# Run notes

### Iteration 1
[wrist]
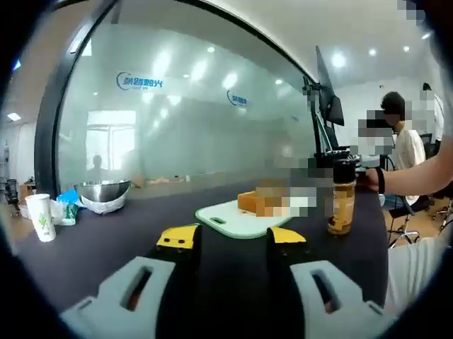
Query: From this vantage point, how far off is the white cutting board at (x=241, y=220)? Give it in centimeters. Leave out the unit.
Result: 27.4

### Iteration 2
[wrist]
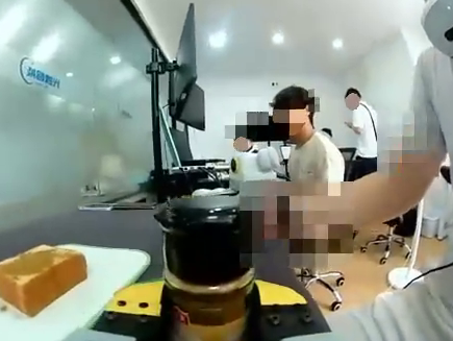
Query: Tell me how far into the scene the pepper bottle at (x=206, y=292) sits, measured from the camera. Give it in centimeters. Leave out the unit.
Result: 7.3
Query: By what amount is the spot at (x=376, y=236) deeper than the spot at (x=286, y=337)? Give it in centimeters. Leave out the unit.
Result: 190.8
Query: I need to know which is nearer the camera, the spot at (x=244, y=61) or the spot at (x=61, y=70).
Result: spot at (x=61, y=70)
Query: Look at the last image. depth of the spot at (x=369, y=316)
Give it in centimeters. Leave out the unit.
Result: 26.4

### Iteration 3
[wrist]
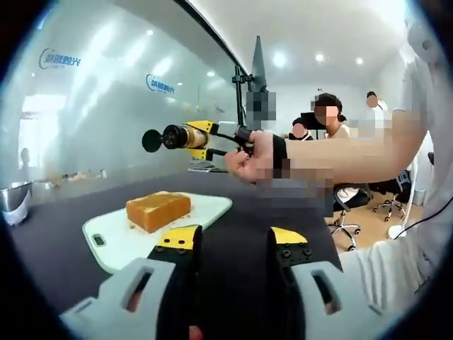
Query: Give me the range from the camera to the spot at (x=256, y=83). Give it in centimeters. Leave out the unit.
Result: 82.5
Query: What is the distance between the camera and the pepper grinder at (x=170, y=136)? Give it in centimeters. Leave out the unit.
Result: 22.6
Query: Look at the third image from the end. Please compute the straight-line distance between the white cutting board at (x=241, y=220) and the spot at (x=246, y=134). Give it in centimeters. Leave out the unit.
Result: 78.9

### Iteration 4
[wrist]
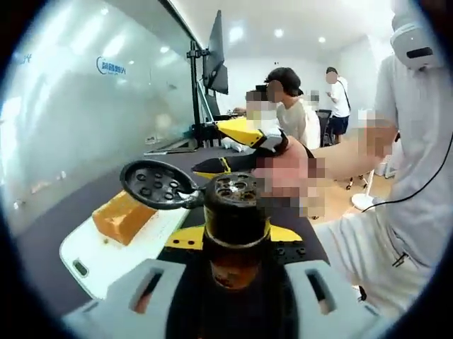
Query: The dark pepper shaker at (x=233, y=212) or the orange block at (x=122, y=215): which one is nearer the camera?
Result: dark pepper shaker
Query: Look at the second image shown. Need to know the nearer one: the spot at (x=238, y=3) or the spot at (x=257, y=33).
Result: spot at (x=238, y=3)
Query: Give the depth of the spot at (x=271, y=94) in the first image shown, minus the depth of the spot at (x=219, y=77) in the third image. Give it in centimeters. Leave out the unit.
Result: -29.6
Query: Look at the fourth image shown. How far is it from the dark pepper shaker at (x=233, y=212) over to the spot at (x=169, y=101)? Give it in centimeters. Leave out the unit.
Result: 146.4
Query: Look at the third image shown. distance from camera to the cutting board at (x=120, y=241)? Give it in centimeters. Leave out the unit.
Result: 14.5
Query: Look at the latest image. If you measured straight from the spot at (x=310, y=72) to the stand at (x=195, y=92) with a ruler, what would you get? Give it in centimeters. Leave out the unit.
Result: 320.6
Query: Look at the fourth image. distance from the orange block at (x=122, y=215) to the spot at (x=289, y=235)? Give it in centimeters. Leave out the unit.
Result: 20.1
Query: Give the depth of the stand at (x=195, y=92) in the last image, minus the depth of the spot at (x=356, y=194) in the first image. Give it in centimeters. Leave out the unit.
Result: 56.9
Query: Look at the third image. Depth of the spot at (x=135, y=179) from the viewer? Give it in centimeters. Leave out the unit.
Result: 63.7
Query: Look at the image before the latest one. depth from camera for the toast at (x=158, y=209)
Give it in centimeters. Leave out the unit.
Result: 20.1
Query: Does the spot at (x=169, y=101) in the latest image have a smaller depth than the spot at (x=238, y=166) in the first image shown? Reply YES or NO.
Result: NO
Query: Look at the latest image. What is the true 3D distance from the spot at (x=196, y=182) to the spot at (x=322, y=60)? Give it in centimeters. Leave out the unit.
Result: 375.2
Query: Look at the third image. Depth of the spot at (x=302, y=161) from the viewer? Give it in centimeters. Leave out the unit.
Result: 23.6
